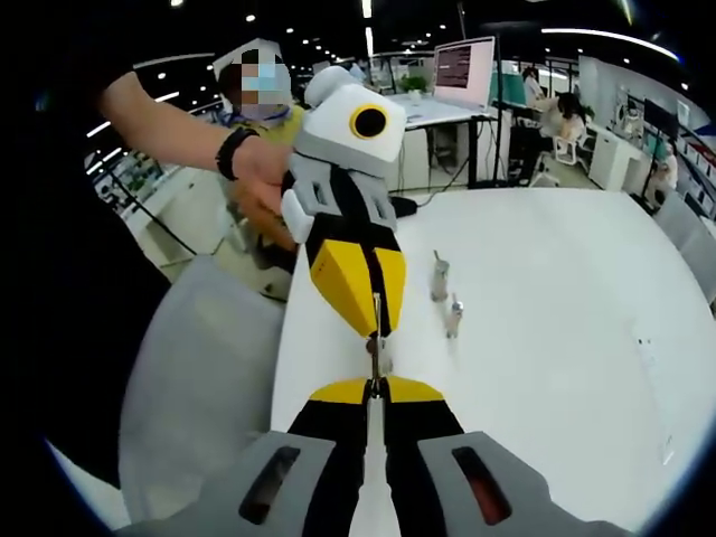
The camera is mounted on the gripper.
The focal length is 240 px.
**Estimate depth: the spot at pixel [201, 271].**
25.2cm

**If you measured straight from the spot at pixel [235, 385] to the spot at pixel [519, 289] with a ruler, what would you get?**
42.5cm

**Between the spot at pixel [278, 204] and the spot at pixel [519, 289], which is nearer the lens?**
the spot at pixel [278, 204]

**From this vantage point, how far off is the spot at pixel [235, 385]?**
24.3cm

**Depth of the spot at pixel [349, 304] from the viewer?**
10.7cm

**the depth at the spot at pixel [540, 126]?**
140.8cm

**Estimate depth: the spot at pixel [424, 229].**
44.1cm

